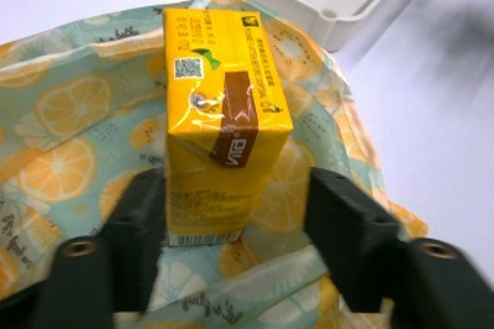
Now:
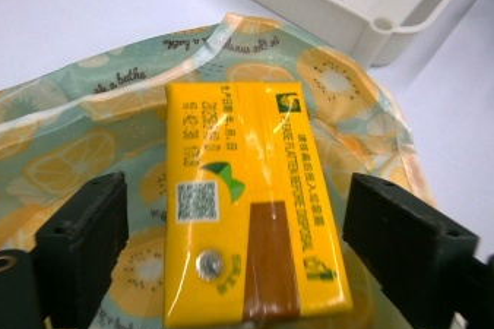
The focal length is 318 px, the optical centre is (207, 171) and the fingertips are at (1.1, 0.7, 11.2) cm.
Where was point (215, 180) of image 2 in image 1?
[200, 57]
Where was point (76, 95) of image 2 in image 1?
[82, 45]
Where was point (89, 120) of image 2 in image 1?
[96, 57]
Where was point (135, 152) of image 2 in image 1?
[125, 109]
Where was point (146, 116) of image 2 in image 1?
[138, 69]
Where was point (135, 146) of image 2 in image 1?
[126, 101]
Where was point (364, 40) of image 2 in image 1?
[316, 27]
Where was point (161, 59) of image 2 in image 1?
[151, 22]
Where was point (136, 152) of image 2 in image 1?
[126, 109]
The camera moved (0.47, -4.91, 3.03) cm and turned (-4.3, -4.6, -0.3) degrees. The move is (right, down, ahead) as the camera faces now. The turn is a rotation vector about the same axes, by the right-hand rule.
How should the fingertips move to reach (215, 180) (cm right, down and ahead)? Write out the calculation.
In image 1: (200, 57)
Lens distortion: small
Without the rotation = (200, 57) rotated by (4.3, 4.6, 0.3) degrees = (226, 29)
Disparity in y = 29 − 180 = -151 px
Pixels from centre = 29 − 171 = -142 px
Depth = (focal length × move down − pixels from centre × move ahead) ÷ disparity = (318 × (-4.91) − (-142) × 3.03) ÷ (-151) = (-1561.38 − (-430.26)) ÷ (-151) = -1131.12 ÷ (-151) = 7.5 cm
Right of the camera = (x − centre x) × depth ÷ focal length = (215 − 207) × 7.5 ÷ 318 = 0.2 cm
Down from the camera = (y − centre y) × depth ÷ focal length = (180 − 171) × 7.5 ÷ 318 = 0.2 cm
Offset = (right, down, depth) − fingertips = (0.2, 0.2, 7.5) − (1.1, 0.7, 11.2) = (-0.9, -0.5, -3.7) cm
Between the fingers? maybe
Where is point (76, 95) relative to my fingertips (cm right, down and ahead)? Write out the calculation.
In image 1: (82, 45)
Lens distortion: small
Without the rotation = (82, 45) rotated by (4.3, 4.6, 0.3) degrees = (108, 20)
Disparity in y = 20 − 95 = -75 px
Pixels from centre = 20 − 171 = -151 px
Depth = (focal length × move down − pixels from centre × move ahead) ÷ disparity = (318 × (-4.91) − (-151) × 3.03) ÷ (-75) = (-1561.38 − (-457.53)) ÷ (-75) = -1103.85 ÷ (-75) = 14.7 cm
Right of the camera = (x − centre x) × depth ÷ focal length = (76 − 207) × 14.7 ÷ 318 = -6.1 cm
Down from the camera = (y − centre y) × depth ÷ focal length = (95 − 171) × 14.7 ÷ 318 = -3.5 cm
Offset = (right, down, depth) − fingertips = (-6.1, -3.5, 14.7) − (1.1, 0.7, 11.2) = (-7.2, -4.2, 3.5) cm
Between the fingers? no
